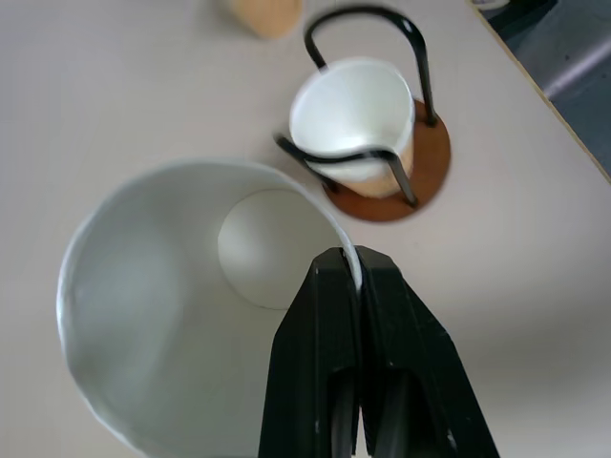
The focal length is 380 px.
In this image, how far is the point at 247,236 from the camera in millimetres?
149

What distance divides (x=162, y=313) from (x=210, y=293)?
33mm

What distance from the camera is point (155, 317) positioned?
4.08 inches

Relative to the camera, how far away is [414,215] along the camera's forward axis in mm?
282

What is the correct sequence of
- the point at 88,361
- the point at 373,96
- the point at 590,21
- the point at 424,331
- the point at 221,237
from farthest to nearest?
the point at 590,21, the point at 373,96, the point at 221,237, the point at 88,361, the point at 424,331

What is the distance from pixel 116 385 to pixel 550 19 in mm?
520

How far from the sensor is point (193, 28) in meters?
0.382

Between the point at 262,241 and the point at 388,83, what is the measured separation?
0.397ft

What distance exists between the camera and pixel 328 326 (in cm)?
6.5

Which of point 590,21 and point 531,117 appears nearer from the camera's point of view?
point 531,117

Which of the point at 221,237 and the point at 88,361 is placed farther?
the point at 221,237

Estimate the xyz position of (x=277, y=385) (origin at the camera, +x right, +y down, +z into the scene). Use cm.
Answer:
(-0.4, 2.4, 5.9)

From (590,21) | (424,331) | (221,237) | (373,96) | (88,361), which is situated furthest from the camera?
(590,21)

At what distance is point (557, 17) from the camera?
399 mm

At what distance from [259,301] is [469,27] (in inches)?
10.73

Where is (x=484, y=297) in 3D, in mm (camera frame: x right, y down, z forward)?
(125, 47, 262)

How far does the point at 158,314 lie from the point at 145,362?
1.6cm

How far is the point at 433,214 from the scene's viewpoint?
278 millimetres

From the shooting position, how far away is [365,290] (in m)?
0.073

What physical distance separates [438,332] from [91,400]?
0.246ft

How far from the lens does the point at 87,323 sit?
0.086 metres

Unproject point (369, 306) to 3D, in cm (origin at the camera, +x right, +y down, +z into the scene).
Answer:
(1.2, 1.4, 6.9)

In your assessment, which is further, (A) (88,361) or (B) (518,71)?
(B) (518,71)
